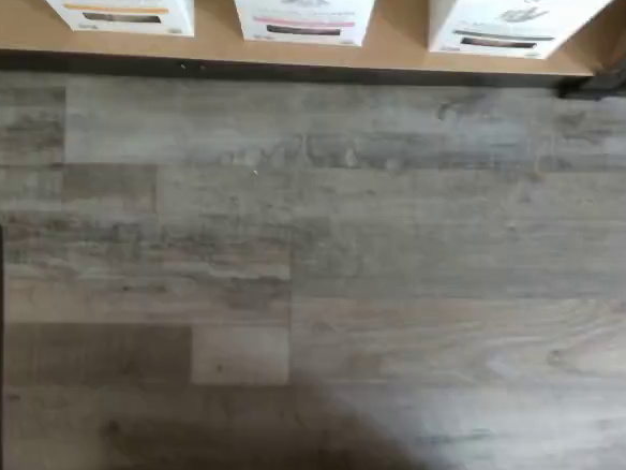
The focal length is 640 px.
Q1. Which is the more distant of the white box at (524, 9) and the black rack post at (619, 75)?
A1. The more distant is the black rack post.

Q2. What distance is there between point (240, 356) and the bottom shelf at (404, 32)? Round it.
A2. About 38 centimeters.

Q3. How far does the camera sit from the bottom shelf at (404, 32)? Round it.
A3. It's 67 centimeters away.

